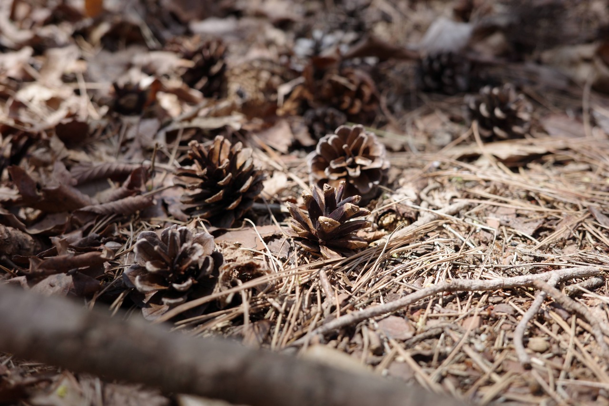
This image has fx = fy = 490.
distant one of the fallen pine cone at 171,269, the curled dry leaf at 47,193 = the curled dry leaf
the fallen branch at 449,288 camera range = 24.6 centimeters
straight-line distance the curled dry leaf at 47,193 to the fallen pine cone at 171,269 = 11.1 centimeters
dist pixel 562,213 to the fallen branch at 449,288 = 11.7 centimeters
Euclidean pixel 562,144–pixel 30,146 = 39.7 centimeters
